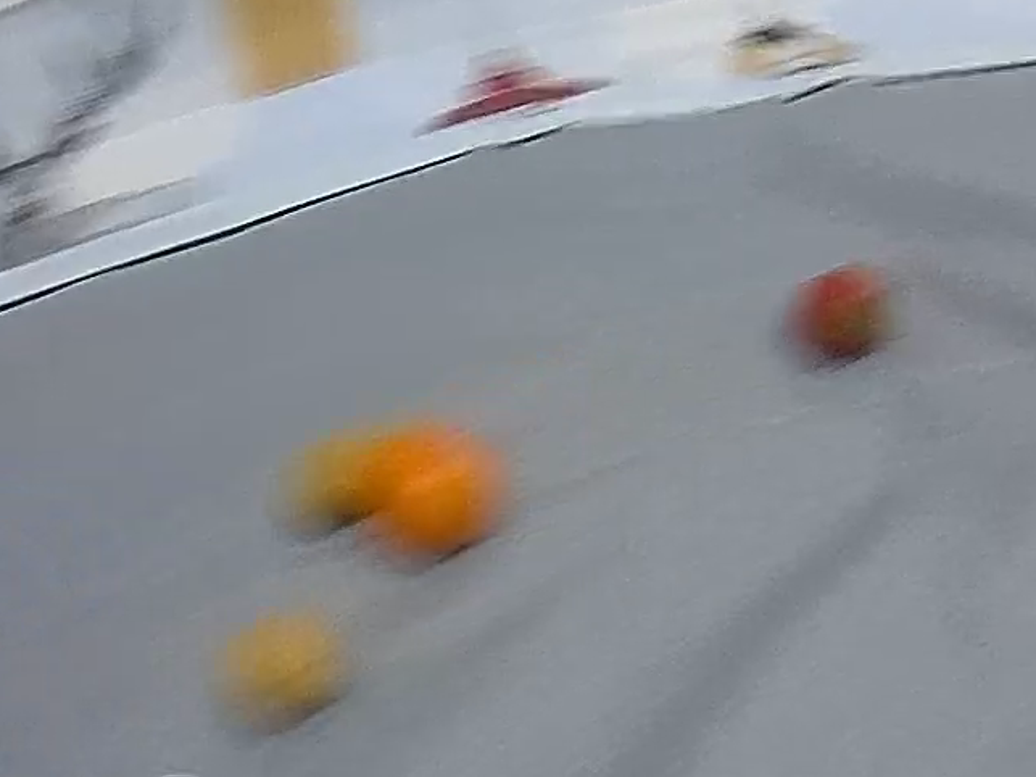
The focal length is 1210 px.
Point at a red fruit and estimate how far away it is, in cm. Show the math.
Position in the image: (841, 311)
Opposite edges: (793, 312), (891, 312)
Span in the image = 891 - 793 = 98 px
Real span ≈ 3.2 cm
Depth = focal length * real span / span in the image = 1210 * 3.2 / 98 = 39.5 cm
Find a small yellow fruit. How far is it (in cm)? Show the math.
Position in the image: (287, 661)
Opposite edges: (255, 620), (308, 714)
Span in the image = sqrt((308 - 255)^2 + (714 - 620)^2) = 108 px
Real span ≈ 2.9 cm
Depth = focal length * real span / span in the image = 1210 * 2.9 / 108 = 32.5 cm
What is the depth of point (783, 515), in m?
0.331
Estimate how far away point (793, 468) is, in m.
0.344
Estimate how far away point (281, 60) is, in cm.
58.0
